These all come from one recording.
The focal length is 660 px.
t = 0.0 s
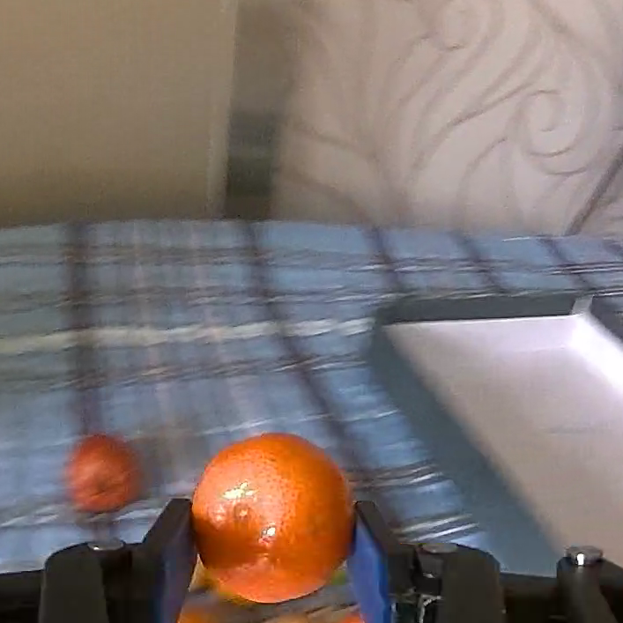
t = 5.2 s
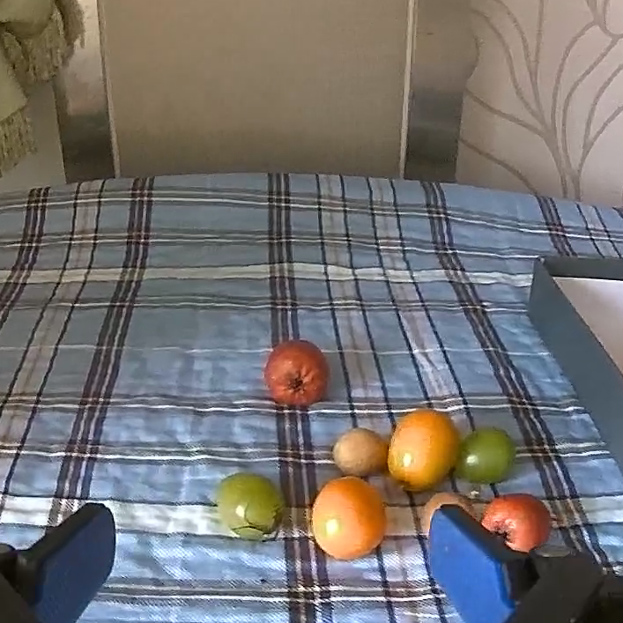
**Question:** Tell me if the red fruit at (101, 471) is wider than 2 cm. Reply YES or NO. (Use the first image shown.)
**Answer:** YES

